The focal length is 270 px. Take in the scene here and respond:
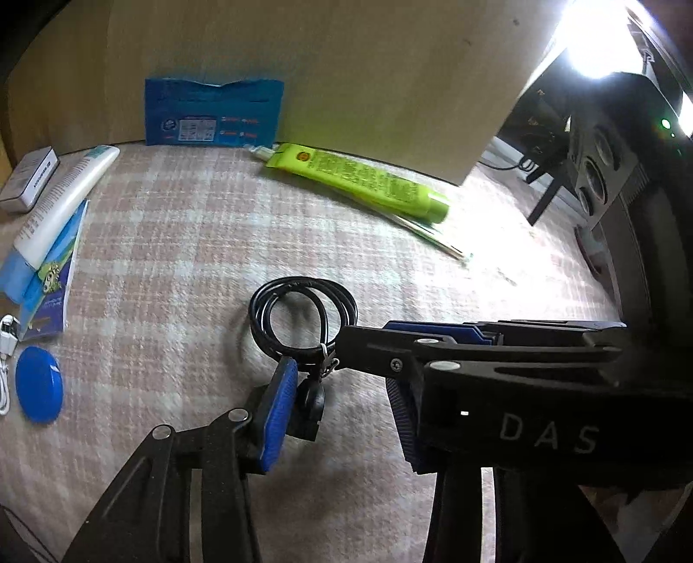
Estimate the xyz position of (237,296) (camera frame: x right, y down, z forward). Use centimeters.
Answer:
(-6.5, 0.3, 15.1)

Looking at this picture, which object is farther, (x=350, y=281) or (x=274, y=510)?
(x=350, y=281)

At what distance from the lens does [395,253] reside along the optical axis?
0.21 meters

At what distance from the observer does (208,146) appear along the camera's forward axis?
0.18 metres

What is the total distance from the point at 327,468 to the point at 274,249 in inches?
5.62

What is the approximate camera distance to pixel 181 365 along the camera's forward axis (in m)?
0.12

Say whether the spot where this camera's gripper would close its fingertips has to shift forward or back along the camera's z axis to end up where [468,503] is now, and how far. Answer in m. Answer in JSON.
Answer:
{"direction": "back", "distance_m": 0.087}

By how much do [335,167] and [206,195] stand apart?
0.11 metres

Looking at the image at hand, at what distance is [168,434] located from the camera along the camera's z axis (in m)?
0.06

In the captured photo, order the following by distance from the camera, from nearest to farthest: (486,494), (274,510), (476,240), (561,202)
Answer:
(274,510), (486,494), (476,240), (561,202)

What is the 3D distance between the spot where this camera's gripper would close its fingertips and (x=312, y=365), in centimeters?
1.8

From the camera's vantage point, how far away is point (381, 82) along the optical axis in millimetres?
162

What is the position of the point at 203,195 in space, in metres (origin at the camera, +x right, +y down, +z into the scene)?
(-0.103, -0.070, 0.166)

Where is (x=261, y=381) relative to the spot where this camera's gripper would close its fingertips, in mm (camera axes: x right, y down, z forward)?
(-47, 16, 8)

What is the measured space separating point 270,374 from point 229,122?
198mm

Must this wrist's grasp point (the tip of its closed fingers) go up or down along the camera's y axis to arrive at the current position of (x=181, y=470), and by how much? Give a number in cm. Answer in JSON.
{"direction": "down", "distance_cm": 2.0}

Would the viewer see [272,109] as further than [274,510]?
Yes

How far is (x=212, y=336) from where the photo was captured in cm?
13.8

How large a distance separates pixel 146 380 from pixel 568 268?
0.58m

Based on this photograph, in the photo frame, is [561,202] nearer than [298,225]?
No

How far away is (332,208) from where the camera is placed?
7.90 inches

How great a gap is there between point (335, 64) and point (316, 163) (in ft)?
0.28

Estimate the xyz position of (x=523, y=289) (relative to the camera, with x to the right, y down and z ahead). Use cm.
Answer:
(21.1, -0.2, 26.3)

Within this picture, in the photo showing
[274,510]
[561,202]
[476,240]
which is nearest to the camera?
[274,510]

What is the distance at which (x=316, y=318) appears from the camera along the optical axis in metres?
0.16

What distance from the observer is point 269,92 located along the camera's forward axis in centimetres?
15.9

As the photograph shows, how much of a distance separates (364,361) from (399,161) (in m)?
0.21
